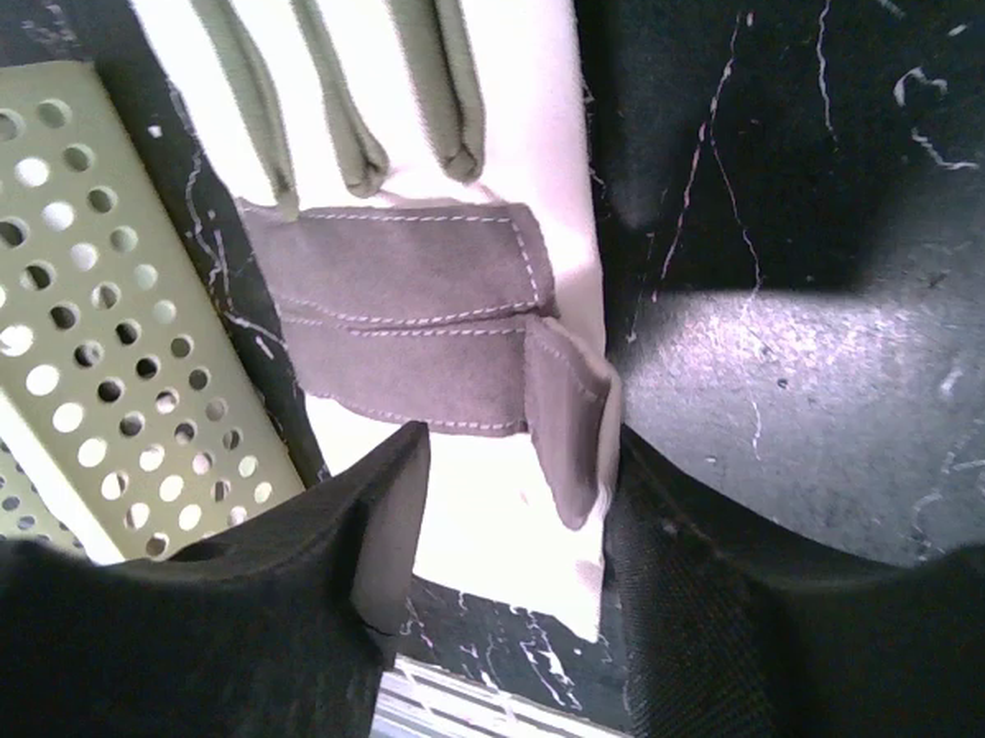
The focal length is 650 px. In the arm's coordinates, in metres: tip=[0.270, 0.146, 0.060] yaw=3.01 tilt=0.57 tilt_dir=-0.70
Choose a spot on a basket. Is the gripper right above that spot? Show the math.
Basket: pixel (99, 377)
Spot straight below the gripper: (596, 342)
Offset right in the image ≈ -0.158 m
Offset up in the image ≈ -0.030 m
Image right, in the arm's axes = (cos(yaw), sin(yaw)) = (cos(3.01), sin(3.01)) = (-0.991, 0.131)
Image up, in the arm's axes = (-sin(yaw), cos(yaw)) = (-0.131, -0.991)
Move = offset right × image right + offset up × image up = -0.158 × (-0.991, 0.131) + (-0.030) × (-0.131, -0.991) = (0.161, 0.009) m
New position = tip + move = (0.270, 0.146) + (0.161, 0.009) = (0.431, 0.155) m
Distance to move = √(0.161² + 0.009²) = 0.161 m
Lined up (within 0.02 m)? 0.161 ≥ 0.02, so no
